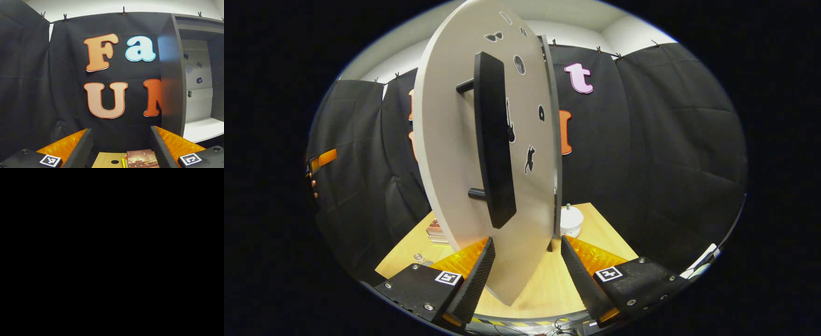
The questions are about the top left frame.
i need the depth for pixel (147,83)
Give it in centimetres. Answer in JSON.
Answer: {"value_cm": 82.6}
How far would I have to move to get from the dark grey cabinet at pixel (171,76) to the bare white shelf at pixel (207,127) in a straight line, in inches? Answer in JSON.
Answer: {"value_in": 16.4}
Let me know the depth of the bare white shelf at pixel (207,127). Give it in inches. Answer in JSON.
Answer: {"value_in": 19.4}
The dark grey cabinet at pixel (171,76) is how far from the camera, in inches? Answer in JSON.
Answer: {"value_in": 21.0}
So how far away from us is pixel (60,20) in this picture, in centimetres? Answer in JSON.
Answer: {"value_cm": 94.5}
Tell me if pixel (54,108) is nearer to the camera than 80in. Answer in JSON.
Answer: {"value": true}
